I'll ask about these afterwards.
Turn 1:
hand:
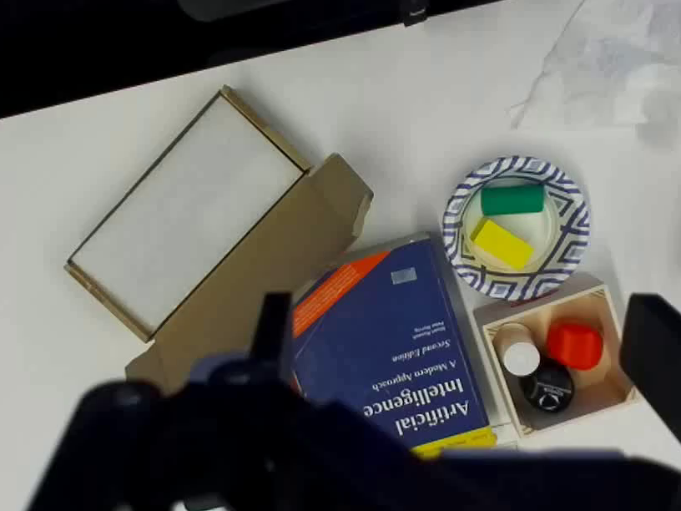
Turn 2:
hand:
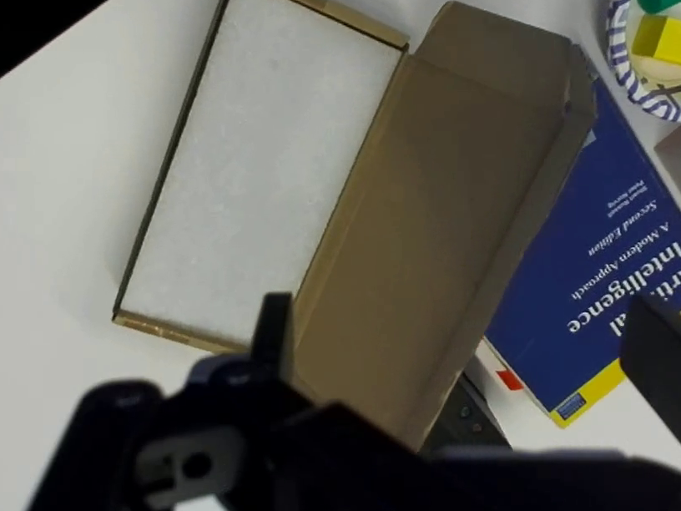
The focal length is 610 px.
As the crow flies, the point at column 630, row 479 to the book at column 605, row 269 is 443 millimetres.
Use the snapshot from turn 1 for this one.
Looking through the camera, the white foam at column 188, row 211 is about 676 millimetres away.
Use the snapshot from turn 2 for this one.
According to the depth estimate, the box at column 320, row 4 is 408 millimetres from the camera.
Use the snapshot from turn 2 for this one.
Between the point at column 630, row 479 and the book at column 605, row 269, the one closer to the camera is the point at column 630, row 479.
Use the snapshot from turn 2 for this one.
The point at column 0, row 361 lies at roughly 483 millimetres from the camera.
